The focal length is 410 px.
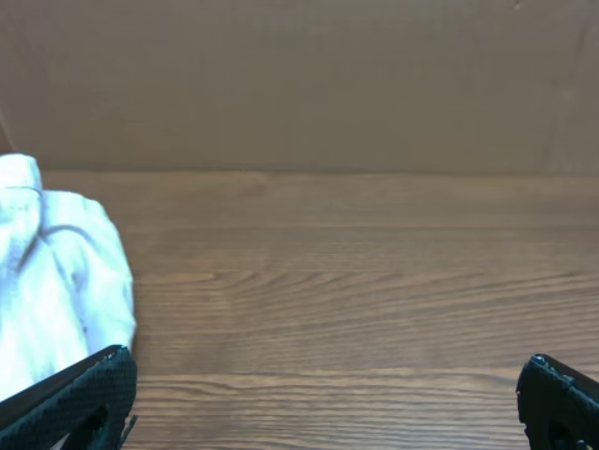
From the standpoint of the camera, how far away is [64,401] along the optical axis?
0.243 ft

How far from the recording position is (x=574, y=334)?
322 mm

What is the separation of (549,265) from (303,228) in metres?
0.271

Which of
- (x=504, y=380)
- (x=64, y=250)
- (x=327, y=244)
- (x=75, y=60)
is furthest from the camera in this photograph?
(x=75, y=60)

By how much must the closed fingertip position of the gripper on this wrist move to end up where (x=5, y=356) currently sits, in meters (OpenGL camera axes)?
(-0.161, -0.035, -0.129)

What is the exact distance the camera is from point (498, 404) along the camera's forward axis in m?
0.270

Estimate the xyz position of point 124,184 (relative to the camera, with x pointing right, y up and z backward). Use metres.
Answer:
(-0.247, 0.058, -0.594)

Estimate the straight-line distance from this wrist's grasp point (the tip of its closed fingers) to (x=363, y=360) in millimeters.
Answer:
228

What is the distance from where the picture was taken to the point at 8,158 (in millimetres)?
362

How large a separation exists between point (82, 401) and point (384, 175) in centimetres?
57.0

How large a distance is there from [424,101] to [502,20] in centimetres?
13.8

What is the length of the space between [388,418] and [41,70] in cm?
61.3

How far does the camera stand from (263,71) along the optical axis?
558mm

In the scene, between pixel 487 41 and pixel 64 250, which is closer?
pixel 64 250

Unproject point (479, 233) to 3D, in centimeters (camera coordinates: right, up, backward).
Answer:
(21.5, -1.0, -46.6)

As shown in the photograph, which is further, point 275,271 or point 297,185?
point 297,185

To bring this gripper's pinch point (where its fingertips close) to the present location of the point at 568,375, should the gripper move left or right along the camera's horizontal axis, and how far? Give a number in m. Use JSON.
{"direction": "right", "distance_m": 0.046}

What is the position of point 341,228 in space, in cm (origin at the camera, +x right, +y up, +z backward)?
(5.0, -0.4, -47.9)

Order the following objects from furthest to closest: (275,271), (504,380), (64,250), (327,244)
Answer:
(327,244) > (275,271) > (64,250) > (504,380)

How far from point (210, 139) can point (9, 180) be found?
29.7 cm

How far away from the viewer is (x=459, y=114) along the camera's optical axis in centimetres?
57.2

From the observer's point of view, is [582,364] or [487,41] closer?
[582,364]

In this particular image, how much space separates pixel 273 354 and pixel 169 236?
21.6cm

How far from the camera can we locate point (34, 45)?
1.828 feet

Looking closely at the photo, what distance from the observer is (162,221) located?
49.9 centimetres

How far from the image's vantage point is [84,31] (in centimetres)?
54.5

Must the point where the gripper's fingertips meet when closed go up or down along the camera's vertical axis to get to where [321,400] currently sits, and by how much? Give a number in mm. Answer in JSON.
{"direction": "down", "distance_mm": 87}
